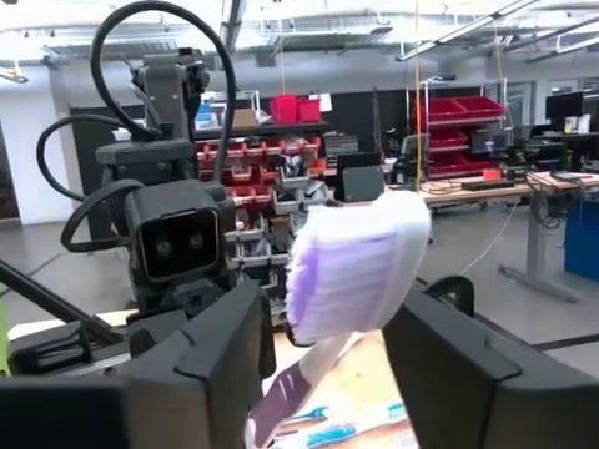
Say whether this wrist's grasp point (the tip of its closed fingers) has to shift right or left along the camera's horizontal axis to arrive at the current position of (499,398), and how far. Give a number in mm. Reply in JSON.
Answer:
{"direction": "right", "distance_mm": 23}

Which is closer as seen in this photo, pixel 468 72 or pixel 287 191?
pixel 287 191

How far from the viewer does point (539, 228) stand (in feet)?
9.037

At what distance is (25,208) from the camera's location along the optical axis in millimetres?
5039

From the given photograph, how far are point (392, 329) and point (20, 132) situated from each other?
20.092ft

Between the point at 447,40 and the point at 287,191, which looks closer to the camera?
the point at 287,191

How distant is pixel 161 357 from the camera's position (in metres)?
0.062

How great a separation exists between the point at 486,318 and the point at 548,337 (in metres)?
0.325

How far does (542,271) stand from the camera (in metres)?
2.847

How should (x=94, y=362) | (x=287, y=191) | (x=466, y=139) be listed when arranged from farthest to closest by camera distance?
(x=466, y=139), (x=287, y=191), (x=94, y=362)

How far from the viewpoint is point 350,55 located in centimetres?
514.6

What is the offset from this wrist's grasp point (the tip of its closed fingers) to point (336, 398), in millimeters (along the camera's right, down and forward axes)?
(36, 179, 348)

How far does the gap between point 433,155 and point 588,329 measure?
2460 mm

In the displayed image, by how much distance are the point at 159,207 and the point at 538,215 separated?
9.779 ft

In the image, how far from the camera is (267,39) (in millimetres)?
4851

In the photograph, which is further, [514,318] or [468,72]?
[468,72]

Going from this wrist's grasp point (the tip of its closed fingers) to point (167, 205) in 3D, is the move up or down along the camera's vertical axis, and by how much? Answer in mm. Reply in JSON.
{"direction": "up", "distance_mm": 29}

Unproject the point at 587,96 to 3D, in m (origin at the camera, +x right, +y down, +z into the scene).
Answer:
(3.145, -1.402, 4.517)

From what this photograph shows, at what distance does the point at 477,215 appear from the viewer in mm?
4867

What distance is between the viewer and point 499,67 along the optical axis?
5.227 m

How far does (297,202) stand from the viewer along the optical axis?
2.176 meters

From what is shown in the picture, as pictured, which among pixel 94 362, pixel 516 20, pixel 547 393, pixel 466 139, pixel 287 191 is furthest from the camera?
pixel 516 20

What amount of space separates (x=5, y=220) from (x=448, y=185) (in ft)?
17.701

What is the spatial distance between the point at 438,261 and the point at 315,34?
313.2 centimetres

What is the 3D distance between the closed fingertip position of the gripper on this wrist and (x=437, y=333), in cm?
4.0

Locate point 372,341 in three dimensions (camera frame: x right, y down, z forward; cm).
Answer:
(10.4, 16.8, 58.1)

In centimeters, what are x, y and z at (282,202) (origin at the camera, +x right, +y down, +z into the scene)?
(-9.5, -11.9, 219.4)
